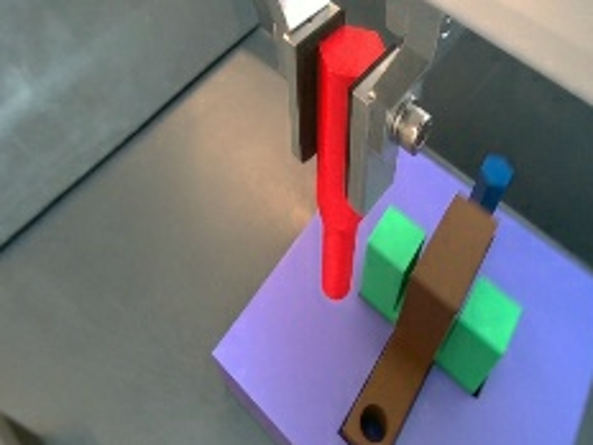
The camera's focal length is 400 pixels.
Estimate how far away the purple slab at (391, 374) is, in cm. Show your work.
Real size ~ 24.9 cm
Opposite edges: (232, 329), (576, 428)
Size in pixels = sqrt((576 - 232)**2 + (428 - 329)**2) = 358 px
Distance from the camera = focal length * real size / size in pixels = 400 * 24.9 / 358 = 27.8 cm
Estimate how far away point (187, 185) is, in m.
0.42
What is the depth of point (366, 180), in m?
0.14
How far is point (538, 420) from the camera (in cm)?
27.6
